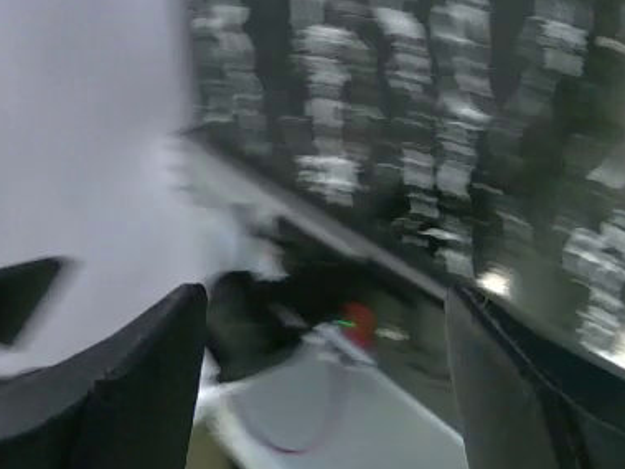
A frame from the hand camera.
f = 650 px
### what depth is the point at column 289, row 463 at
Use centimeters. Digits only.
89.8

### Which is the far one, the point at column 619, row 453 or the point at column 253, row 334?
point at column 253, row 334

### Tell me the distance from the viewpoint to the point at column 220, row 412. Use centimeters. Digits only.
105.2

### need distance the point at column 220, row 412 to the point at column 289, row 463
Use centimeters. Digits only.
19.5

